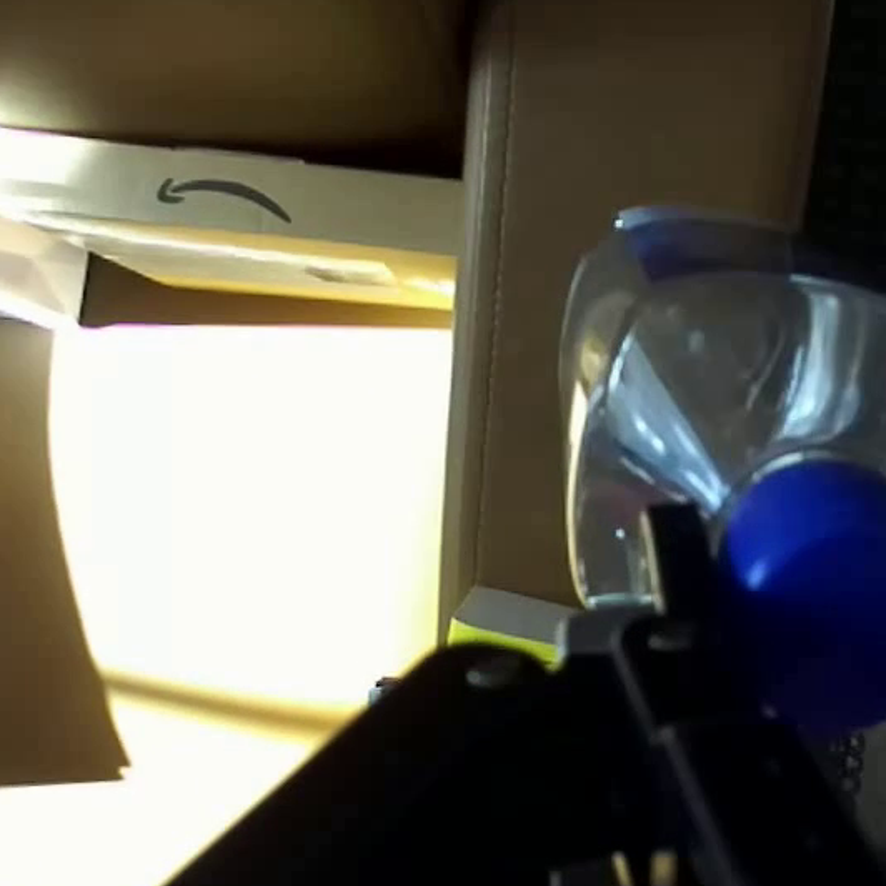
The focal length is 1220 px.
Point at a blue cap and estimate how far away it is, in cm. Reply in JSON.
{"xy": [838, 565], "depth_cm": 14.5}
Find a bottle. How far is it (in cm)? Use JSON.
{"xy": [771, 393], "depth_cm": 18.3}
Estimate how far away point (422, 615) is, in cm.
68.7
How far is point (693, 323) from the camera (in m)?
0.19
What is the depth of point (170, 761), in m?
0.70
